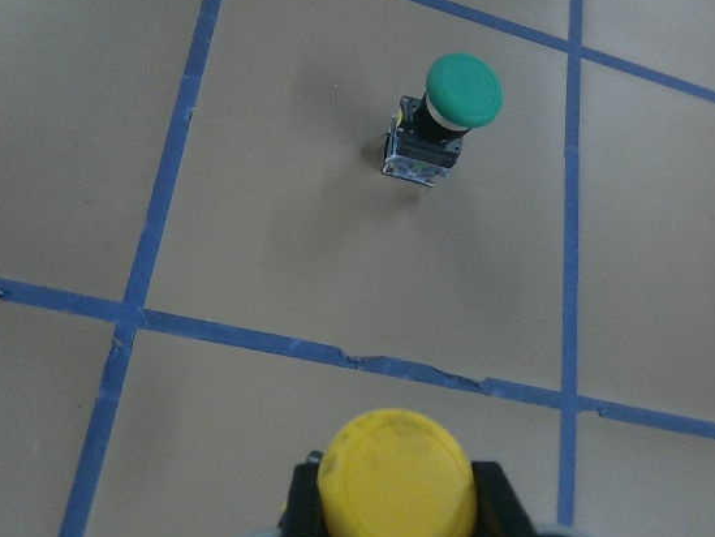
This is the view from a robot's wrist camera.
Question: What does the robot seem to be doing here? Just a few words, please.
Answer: placing round-topped pieces on a grid

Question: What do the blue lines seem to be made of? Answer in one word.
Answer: tape

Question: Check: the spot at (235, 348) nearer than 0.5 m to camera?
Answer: Yes

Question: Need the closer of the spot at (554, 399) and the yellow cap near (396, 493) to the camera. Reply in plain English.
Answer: Pretty sure it's the yellow cap near (396, 493).

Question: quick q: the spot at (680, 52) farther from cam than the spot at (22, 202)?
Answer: Yes

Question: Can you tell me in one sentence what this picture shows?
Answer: A yellow round-topped piece is at the bottom edge of the view, above a plain surface marked with a blue grid, where a green-topped piece with a dark base sits in one of the squares.

